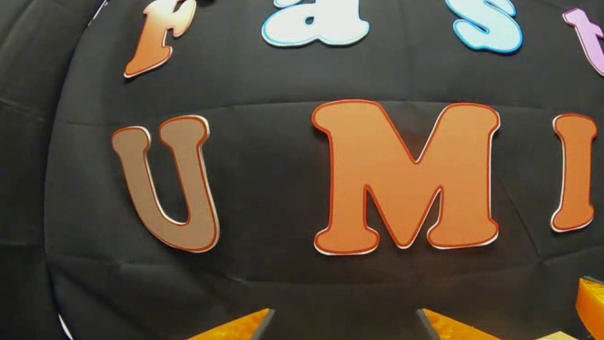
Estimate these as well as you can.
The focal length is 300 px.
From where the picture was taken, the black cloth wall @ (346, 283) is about 20 inches away.
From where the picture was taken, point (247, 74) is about 21 inches away.
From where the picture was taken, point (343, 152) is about 20 inches away.
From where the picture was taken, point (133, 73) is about 24 inches away.
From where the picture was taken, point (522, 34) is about 18 inches away.
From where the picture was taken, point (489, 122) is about 18 inches away.
